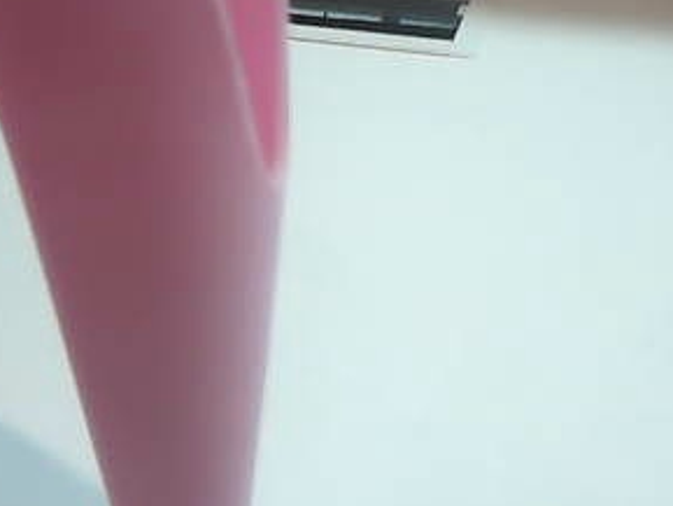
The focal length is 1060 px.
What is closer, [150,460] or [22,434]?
[150,460]

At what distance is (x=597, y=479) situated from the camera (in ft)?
0.930

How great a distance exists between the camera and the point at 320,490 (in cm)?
28.2

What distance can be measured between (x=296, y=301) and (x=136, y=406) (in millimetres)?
206

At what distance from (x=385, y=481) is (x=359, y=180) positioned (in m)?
0.151

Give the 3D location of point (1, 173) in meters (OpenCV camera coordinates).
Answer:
(-0.130, -0.031, 0.417)

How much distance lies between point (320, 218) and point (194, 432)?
0.245m

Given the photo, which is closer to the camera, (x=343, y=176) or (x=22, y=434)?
(x=22, y=434)

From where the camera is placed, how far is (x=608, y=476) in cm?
28.4

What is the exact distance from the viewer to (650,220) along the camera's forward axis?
0.383 meters

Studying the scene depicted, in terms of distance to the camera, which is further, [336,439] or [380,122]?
[380,122]

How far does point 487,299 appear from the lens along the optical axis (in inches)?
13.64

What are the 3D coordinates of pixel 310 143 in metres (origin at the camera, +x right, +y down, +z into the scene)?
(-0.011, -0.045, 0.433)

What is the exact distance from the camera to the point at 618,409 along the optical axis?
0.997 ft

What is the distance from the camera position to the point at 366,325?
33.6 centimetres

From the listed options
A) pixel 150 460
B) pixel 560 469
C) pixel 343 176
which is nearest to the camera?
pixel 150 460

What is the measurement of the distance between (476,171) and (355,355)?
0.118 meters

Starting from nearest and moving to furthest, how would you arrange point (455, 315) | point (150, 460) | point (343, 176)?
point (150, 460)
point (455, 315)
point (343, 176)

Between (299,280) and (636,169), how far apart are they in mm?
149

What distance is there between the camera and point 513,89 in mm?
471

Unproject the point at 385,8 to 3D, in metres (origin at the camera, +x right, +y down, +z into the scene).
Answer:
(0.026, -0.129, 0.549)

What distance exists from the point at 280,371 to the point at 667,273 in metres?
0.136

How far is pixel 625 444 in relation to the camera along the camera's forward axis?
29.4 cm
